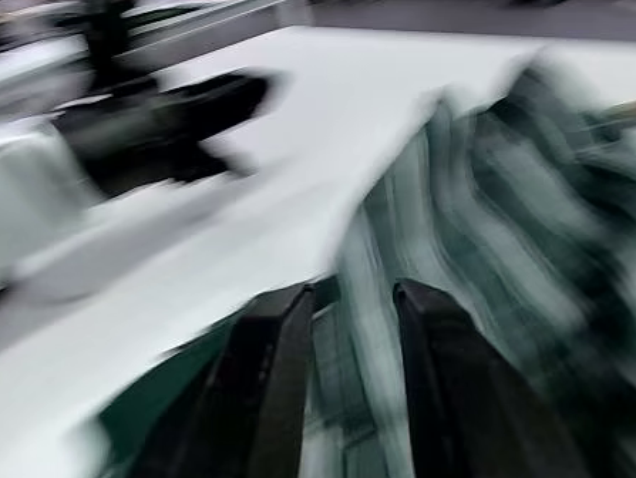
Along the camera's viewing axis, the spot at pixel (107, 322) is 0.27 m out.
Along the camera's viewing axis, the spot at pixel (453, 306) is 0.08 m out.
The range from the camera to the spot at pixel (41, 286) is 0.32 m.
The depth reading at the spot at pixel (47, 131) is 0.26 m.
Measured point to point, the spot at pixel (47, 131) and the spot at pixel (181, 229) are 0.10 m apart.
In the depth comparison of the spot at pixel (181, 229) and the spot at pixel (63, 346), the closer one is the spot at pixel (63, 346).
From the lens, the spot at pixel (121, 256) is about 0.32 m away.
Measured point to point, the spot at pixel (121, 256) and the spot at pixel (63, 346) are 0.07 m apart.
